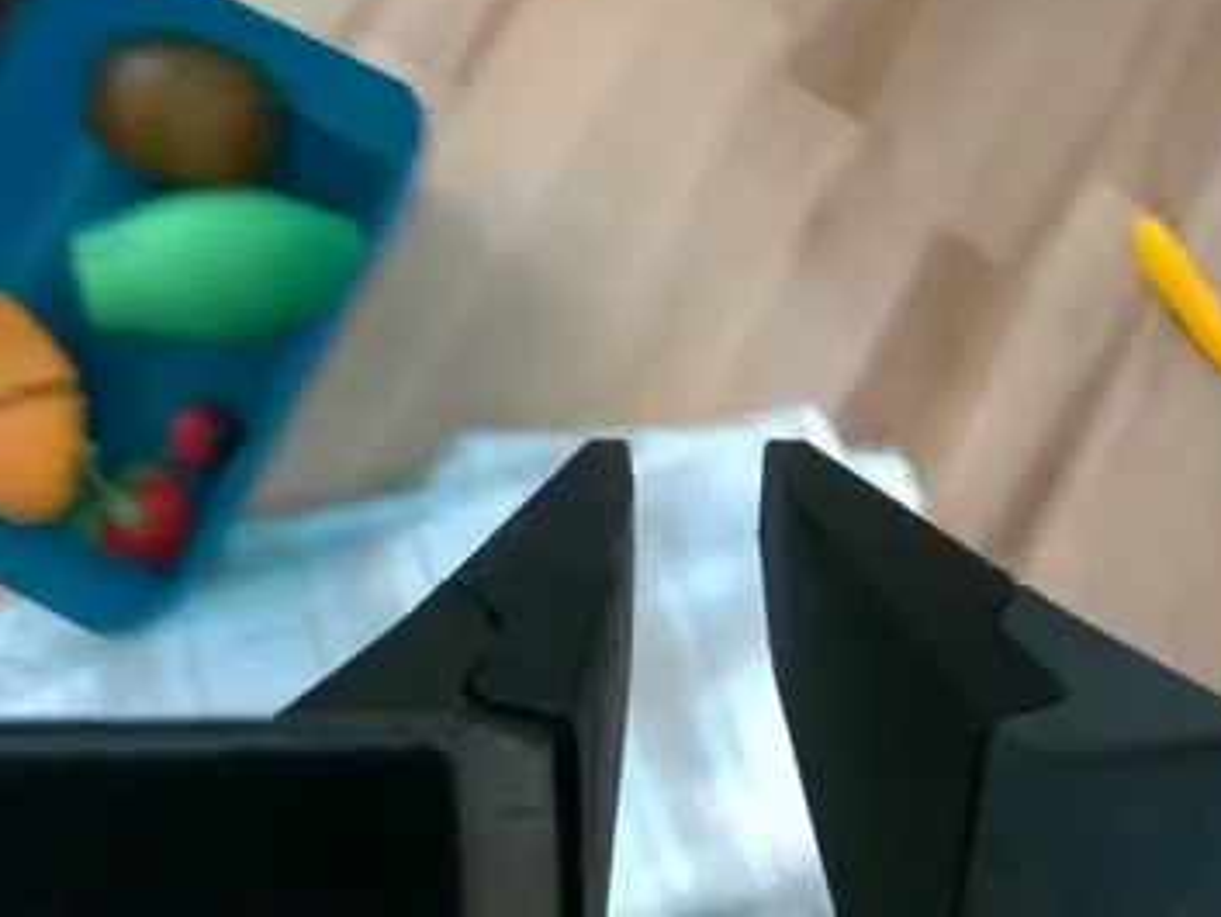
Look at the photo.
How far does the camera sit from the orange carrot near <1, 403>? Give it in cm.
35.5 centimetres.

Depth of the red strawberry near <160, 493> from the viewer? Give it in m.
0.363 metres.

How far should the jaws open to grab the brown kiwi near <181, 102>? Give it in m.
0.057 metres.

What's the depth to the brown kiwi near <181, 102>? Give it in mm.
362 millimetres.

